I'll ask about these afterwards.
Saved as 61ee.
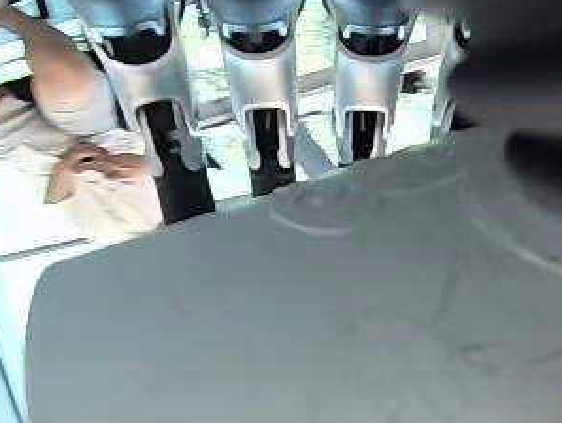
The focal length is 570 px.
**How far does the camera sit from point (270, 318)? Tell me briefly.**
Looks like 8.5 cm.

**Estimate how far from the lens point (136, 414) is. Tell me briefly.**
Somewhere near 8.1 cm.

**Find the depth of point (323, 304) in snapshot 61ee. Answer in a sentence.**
It's 8.4 cm away.

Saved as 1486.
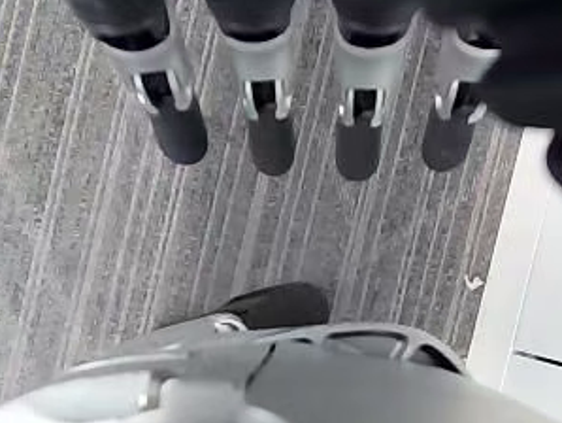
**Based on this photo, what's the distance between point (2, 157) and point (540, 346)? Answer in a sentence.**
My estimate is 48.9 cm.

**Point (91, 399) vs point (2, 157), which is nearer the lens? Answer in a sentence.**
Point (91, 399) is closer.

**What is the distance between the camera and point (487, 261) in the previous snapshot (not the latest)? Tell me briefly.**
About 8.4 cm from the camera.

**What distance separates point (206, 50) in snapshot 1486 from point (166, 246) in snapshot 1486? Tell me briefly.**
approx 18.1 cm

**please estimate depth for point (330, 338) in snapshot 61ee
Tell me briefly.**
Roughly 8.2 cm from the viewpoint.

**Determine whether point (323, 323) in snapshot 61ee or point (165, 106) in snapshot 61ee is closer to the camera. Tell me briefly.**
Point (323, 323) in snapshot 61ee.

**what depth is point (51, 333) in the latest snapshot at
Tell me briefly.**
Looks like 52.6 cm.

